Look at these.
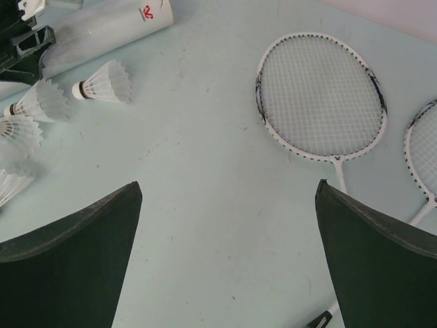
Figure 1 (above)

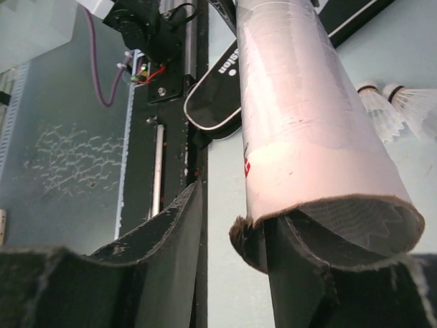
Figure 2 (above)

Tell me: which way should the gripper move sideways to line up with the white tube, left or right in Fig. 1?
left
